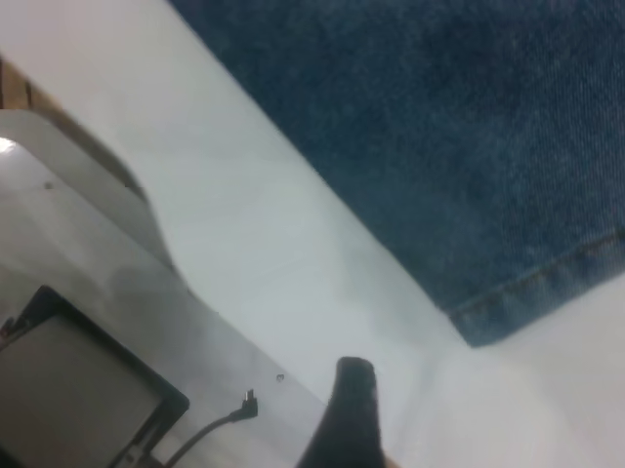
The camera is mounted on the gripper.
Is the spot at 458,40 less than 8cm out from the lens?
no

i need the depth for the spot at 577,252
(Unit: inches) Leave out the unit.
8.3

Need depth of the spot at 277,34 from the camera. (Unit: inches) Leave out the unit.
8.3

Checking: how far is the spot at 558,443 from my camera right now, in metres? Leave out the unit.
0.237

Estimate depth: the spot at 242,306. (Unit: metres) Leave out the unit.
0.243

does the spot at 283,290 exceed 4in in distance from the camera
yes

